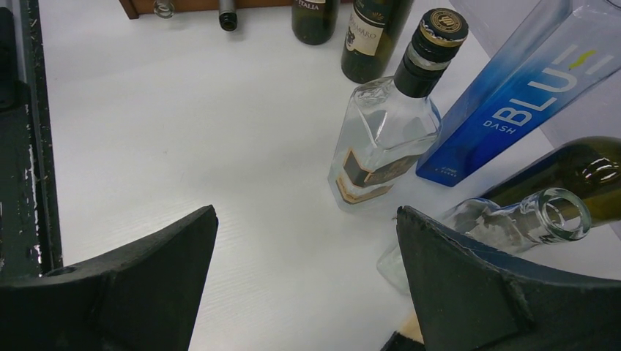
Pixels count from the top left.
> Looking at this photo, what's the depth of the green wine bottle near 378,17?
39.0 cm.
> Work out how far left or right the green wine bottle near 378,17 is from the claw.
8.7 cm right.
